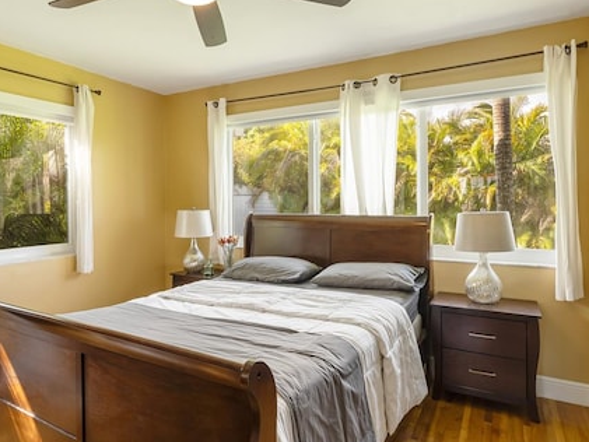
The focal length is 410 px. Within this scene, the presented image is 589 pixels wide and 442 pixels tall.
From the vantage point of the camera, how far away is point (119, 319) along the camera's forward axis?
2066mm

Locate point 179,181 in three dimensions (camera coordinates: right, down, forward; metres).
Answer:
(-1.30, -0.45, 4.58)

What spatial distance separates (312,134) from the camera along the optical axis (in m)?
3.91

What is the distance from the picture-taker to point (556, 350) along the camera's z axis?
307 centimetres

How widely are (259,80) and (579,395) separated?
11.8 feet

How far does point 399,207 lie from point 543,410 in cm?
168

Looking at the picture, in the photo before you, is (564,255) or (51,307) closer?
(564,255)

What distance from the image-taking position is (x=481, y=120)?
3276mm

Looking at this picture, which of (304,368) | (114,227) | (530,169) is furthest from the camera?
(114,227)

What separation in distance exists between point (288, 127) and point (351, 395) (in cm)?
286

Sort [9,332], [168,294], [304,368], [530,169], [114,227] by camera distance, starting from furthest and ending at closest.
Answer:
[114,227] → [530,169] → [168,294] → [9,332] → [304,368]

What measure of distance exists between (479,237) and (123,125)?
11.2 ft

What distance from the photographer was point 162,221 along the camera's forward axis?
15.4 feet

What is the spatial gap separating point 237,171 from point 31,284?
2142 millimetres

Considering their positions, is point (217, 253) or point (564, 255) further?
point (217, 253)

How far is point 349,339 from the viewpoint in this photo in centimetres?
187

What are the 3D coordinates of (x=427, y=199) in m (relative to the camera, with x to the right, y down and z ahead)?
(1.07, -0.18, 3.47)

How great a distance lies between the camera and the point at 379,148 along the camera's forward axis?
11.2 ft

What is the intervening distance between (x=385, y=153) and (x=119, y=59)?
2403 millimetres

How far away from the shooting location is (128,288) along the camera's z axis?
4225 millimetres

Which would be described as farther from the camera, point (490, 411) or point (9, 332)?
point (490, 411)

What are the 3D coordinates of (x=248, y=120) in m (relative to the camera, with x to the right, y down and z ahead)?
(-0.48, -1.01, 4.12)

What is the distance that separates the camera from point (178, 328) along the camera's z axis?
1949 mm
